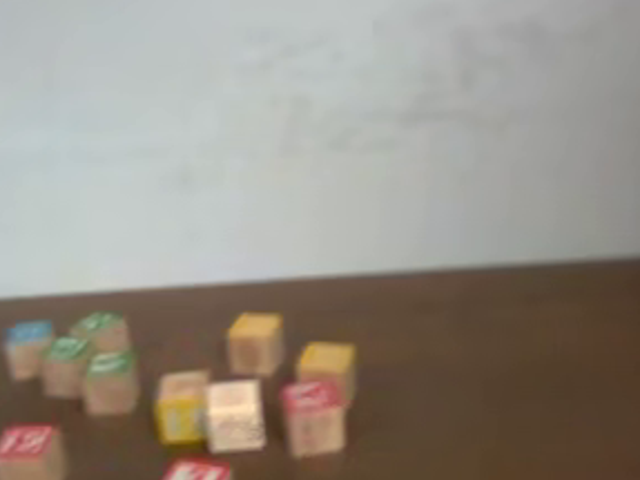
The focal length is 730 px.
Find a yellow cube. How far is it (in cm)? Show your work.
Pixel: (326, 360)
Endpoints: (297, 368), (353, 374)
Span in the image = √((353 - 297)² + (374 - 368)²) = 56 px
True span ≈ 3.4 cm
Depth = focal length × true span / span in the image = 730 × 3.4 / 56 = 44.3 cm
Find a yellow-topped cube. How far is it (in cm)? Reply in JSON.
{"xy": [257, 333], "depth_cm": 49.5}
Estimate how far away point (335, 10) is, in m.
0.542
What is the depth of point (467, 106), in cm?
56.2
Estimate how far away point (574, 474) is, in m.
0.380
